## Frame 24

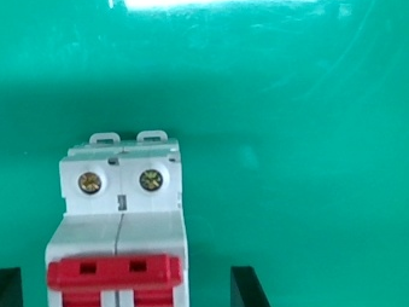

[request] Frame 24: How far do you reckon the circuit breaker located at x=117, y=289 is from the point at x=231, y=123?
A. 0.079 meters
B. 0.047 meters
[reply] A. 0.079 meters
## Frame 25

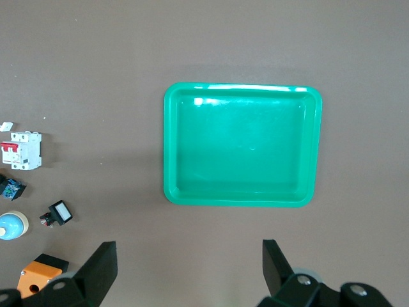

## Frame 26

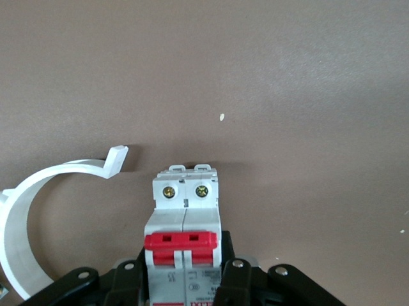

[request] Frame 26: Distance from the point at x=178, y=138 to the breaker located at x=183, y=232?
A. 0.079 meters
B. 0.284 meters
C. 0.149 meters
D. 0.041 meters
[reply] A. 0.079 meters
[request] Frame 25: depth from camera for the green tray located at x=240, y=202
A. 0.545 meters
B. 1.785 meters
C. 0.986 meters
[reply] A. 0.545 meters
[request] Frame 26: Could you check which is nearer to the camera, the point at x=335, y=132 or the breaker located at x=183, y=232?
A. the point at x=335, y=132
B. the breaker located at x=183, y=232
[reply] B. the breaker located at x=183, y=232
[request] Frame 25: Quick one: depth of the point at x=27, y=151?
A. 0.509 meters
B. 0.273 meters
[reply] A. 0.509 meters
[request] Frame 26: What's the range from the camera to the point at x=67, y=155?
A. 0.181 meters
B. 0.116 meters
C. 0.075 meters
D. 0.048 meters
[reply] A. 0.181 meters
